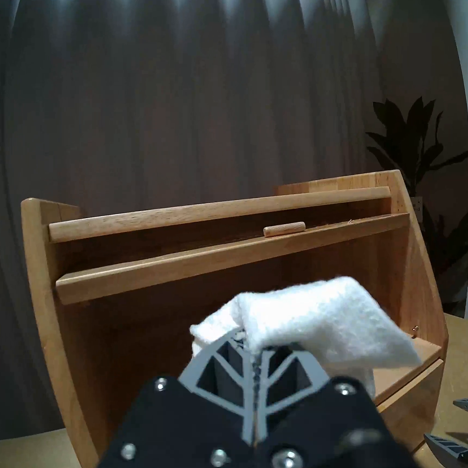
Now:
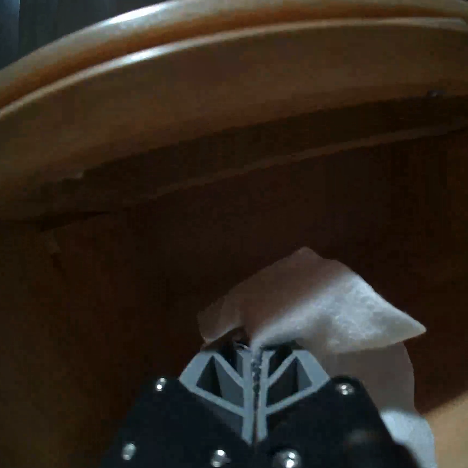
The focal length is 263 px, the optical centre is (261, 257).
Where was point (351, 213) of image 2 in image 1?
[254, 271]
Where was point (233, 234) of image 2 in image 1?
[167, 284]
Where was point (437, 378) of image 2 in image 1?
hidden
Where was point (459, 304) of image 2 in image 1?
hidden
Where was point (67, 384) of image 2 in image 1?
[97, 386]
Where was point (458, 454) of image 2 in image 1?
hidden
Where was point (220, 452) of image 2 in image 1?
on the gripper
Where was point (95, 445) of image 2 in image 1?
[111, 425]
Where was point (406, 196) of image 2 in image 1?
[290, 261]
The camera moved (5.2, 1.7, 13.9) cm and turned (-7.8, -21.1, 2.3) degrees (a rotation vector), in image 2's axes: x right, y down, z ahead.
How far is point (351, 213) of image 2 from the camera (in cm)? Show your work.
In image 1: (254, 271)
Lens distortion: small
Without the rotation = (254, 271) rotated by (7.8, 21.1, -2.3) degrees = (355, 233)
Disparity in y = 233 - 213 = 20 px
Pixels from centre = 233 - 257 = -24 px
Depth = (focal length * move down - pixels from centre * move ahead) / disparity = (263 * 1.7 - (-24) * 13.9) / 20 = (447.1 - (-333.6)) / 20 = 780.7 / 20 = 39.0 cm
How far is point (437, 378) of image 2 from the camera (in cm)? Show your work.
In image 1: hidden, so can't triangulate
Depth by eye: about 14.5 cm
